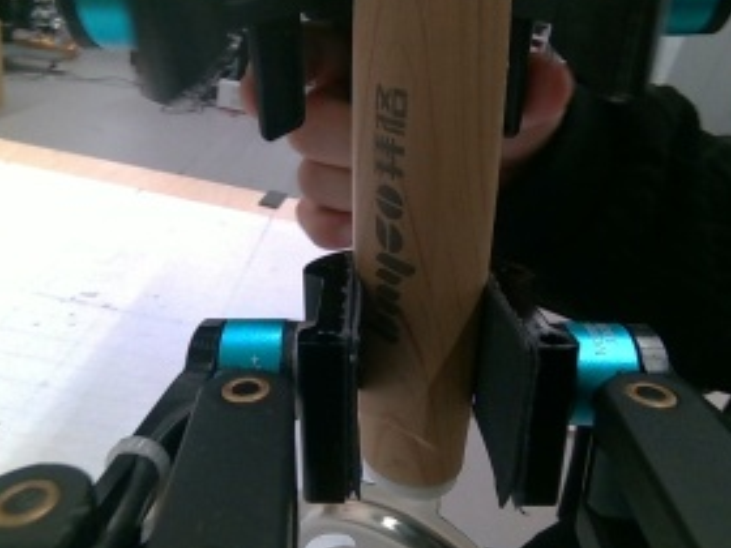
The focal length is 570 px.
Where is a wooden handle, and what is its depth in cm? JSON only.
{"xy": [432, 6], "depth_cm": 7.1}
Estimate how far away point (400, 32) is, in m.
0.074
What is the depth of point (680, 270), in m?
0.255
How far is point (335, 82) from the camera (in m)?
0.175
